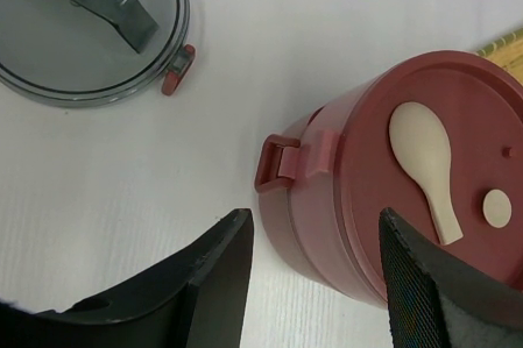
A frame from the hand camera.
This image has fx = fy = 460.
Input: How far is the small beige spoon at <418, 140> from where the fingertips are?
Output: 100 millimeters.
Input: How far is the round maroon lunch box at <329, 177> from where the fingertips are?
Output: 69 millimeters.
